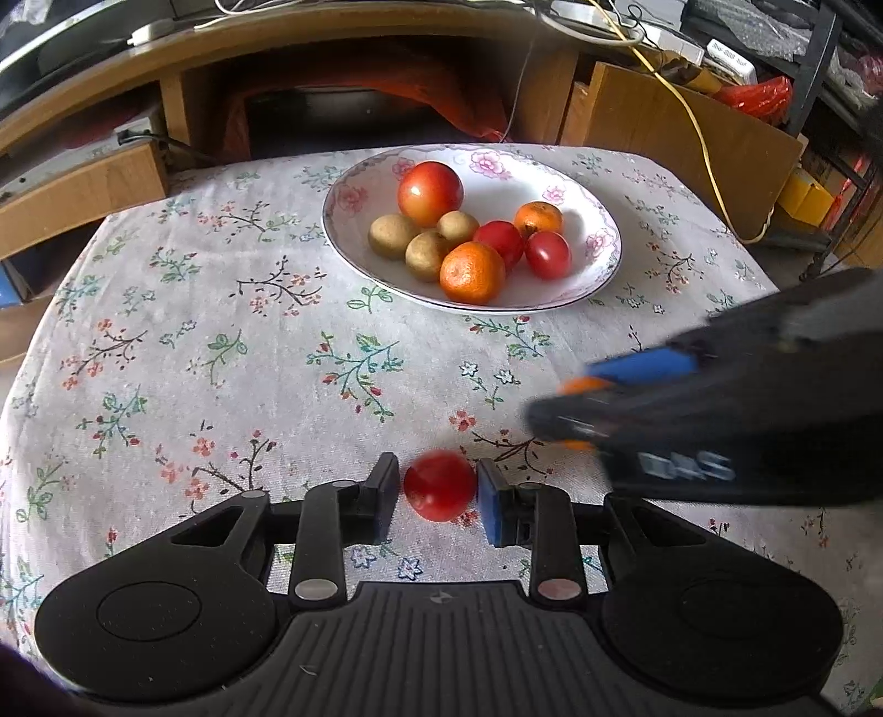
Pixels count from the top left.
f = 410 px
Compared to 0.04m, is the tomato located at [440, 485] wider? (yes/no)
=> no
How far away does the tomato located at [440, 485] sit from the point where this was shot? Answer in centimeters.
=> 14cm
